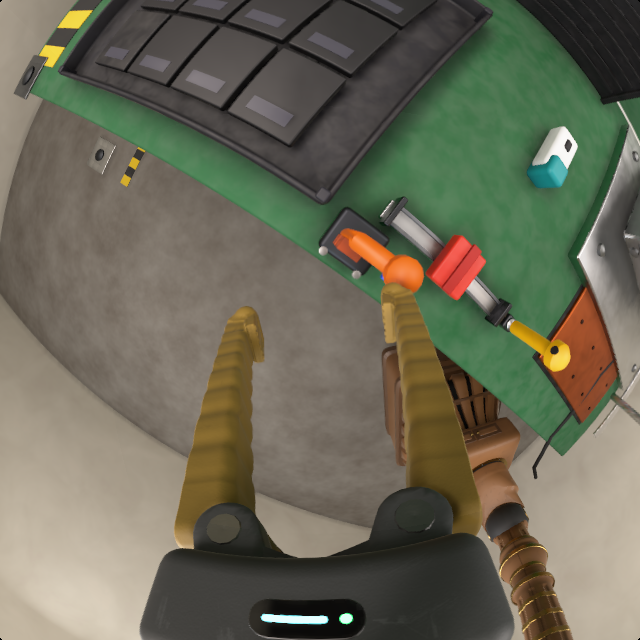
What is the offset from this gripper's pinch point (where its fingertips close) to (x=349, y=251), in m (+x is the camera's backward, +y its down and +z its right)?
(-0.030, -0.066, 0.029)

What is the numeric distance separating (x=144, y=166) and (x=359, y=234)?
137.7 cm

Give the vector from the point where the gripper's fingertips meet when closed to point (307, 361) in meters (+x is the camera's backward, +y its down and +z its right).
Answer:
(-1.145, 0.214, -0.065)

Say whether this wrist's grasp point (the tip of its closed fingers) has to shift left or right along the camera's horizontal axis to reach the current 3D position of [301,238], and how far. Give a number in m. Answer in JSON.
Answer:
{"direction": "left", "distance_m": 0.029}

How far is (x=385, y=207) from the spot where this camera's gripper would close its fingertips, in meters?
0.232

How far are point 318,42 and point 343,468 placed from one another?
2.037 m

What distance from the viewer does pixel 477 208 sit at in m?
0.378

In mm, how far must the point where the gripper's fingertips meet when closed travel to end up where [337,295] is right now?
1034

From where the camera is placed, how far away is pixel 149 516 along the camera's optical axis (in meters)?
1.112

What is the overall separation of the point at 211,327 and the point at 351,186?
113.8 cm

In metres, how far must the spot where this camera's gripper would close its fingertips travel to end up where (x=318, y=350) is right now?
1.134

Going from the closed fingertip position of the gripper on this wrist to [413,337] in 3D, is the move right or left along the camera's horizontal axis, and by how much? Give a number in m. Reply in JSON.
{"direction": "right", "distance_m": 0.049}

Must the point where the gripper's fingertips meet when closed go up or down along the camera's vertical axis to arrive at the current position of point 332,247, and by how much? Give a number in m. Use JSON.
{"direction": "up", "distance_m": 0.095}

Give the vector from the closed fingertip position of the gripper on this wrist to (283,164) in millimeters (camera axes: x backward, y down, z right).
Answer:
(-121, -227, -55)

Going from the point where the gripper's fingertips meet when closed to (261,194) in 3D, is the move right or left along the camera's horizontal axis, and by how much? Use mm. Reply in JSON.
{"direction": "left", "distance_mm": 89}

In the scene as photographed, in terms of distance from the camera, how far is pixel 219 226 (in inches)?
44.78

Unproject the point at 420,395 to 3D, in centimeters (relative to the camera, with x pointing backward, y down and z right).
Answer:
(-9.3, 2.8, 3.7)

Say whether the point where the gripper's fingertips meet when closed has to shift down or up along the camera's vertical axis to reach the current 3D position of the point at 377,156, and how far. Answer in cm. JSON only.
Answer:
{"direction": "up", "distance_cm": 24.5}

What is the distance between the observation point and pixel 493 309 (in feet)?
1.376

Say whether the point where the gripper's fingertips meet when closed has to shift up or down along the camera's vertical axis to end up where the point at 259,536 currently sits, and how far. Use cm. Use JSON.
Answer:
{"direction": "down", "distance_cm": 5.2}
